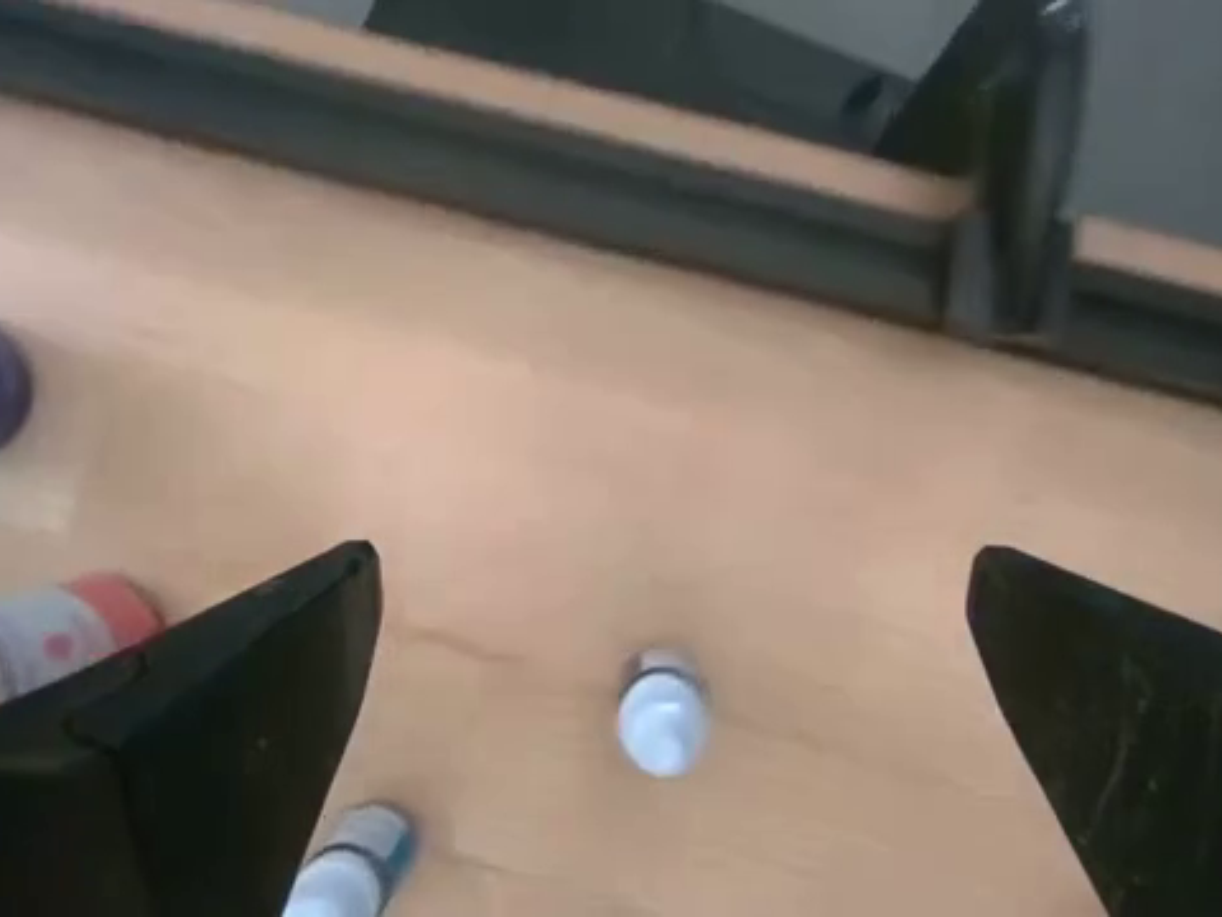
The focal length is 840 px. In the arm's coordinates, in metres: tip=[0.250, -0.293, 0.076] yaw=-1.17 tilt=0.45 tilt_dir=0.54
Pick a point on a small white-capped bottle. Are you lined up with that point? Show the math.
Small white-capped bottle: pixel (660, 709)
Going straight down, the gripper lands at: (675, 568)
Offset right in the image ≈ -0.004 m
Offset up in the image ≈ -0.023 m
Image right, in the arm's axes = (cos(yaw), sin(yaw)) = (cos(-1.17), sin(-1.17)) = (0.390, -0.921)
Image up, in the arm's axes = (-sin(yaw), cos(yaw)) = (0.921, 0.390)
Move = offset right * image right + offset up * image up = -0.004 * (0.390, -0.921) + (-0.023) * (0.921, 0.390) = (-0.023, -0.005) m
New position = tip + move = (0.250, -0.293) + (-0.023, -0.005) = (0.227, -0.298) m
Distance to move = sqrt((-0.023)^2 + (-0.005)^2) = 0.024 m
Lined up (within 0.02 m)? 0.024 >= 0.02, so no
